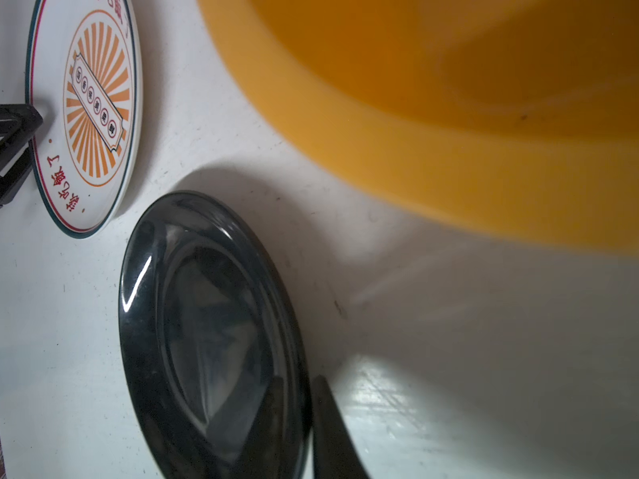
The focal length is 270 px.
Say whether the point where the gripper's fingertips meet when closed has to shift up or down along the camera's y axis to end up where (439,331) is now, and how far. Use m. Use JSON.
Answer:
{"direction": "up", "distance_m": 0.020}

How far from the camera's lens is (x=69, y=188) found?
0.207m

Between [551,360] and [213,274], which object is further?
[213,274]

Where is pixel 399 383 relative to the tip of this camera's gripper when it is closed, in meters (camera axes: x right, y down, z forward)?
(0.039, 0.001, 0.009)

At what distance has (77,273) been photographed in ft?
0.744

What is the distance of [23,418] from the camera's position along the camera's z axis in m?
0.354

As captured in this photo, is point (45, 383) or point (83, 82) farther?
point (45, 383)

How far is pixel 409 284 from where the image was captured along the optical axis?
98 millimetres

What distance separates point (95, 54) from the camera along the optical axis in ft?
0.582

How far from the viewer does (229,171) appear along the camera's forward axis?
0.128 meters

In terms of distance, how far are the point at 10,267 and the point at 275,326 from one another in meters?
0.456

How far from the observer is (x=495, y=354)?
3.49 inches

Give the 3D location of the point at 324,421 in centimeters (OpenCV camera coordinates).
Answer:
(0.1, 4.5, 7.3)

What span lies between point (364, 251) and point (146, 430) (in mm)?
169

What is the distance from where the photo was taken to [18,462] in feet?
1.255

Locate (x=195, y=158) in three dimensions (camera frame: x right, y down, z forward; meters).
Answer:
(-0.067, -0.041, 0.138)

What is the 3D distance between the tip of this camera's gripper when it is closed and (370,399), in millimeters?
34

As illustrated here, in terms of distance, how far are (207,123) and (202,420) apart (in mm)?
149

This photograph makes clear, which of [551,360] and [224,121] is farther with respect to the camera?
[224,121]

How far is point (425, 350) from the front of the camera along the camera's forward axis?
98mm

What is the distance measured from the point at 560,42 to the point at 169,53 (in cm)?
16.7

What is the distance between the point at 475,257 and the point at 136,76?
0.187 m

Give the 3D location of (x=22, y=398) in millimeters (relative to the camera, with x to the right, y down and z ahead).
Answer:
(-420, 210, 346)

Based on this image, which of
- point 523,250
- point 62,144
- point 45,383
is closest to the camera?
point 523,250

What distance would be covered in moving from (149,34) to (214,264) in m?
0.136

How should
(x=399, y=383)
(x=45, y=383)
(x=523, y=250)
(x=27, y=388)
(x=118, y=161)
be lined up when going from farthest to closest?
(x=27, y=388), (x=45, y=383), (x=118, y=161), (x=399, y=383), (x=523, y=250)

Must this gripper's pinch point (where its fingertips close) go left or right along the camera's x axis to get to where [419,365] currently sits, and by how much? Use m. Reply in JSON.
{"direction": "right", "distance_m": 0.044}
